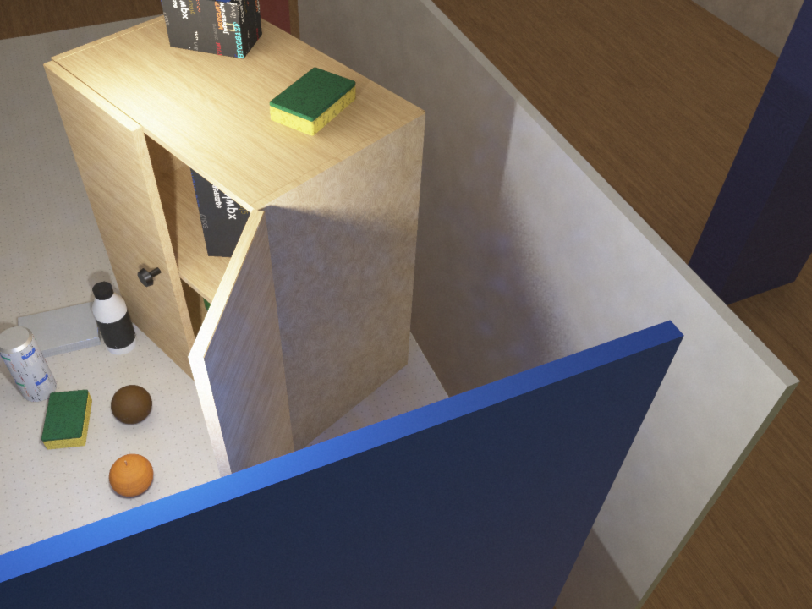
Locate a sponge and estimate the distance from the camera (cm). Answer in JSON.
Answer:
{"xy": [312, 101], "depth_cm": 91.4}

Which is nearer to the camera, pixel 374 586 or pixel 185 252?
pixel 374 586

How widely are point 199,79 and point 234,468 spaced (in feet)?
1.635

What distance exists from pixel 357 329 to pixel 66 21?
301.0cm

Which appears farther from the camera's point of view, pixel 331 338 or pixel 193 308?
pixel 193 308

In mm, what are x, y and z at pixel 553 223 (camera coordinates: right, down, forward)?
(246, -135, 1274)

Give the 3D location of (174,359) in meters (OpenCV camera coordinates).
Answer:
(-0.392, 0.094, 1.294)

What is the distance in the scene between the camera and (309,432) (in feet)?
3.912

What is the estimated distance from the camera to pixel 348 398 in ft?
4.026

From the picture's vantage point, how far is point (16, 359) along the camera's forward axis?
45.47 inches

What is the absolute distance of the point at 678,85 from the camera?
327.5cm

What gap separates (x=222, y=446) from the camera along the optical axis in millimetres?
787

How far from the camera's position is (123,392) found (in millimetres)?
1186

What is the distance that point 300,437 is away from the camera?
3.866 ft

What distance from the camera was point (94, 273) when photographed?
144.0 cm

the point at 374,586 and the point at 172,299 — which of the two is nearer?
the point at 374,586

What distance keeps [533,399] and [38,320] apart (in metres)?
1.016

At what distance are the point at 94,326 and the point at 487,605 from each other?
2.654 ft
